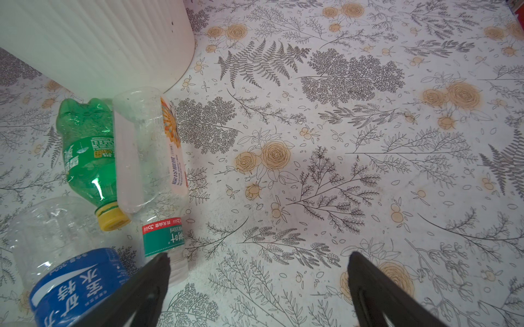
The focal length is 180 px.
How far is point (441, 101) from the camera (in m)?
0.259
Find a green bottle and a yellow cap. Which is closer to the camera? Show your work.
Green bottle: at (84, 120), depth ≈ 21.9 cm
Yellow cap: at (113, 219), depth ≈ 19.3 cm
Depths: 19.3 < 21.9
Closer: yellow cap
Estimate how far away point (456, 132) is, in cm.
24.1
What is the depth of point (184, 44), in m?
0.288
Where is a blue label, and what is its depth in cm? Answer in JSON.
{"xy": [90, 276], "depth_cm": 16.3}
